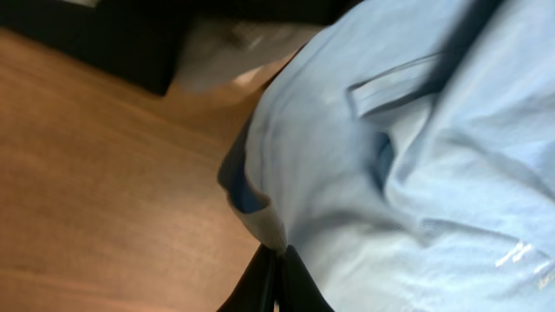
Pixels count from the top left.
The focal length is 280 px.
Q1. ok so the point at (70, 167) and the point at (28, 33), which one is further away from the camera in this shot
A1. It would be the point at (70, 167).

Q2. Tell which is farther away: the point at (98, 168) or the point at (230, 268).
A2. Farther: the point at (230, 268)

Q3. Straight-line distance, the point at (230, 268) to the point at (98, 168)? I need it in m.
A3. It's about 0.129 metres.

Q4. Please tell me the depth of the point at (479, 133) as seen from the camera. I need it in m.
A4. 0.205 metres from the camera.

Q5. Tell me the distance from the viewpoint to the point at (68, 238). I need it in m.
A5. Looks like 0.221 metres.

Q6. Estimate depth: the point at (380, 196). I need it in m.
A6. Estimated at 0.219 metres.

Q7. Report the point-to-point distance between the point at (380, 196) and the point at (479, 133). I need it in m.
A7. Around 0.085 metres.

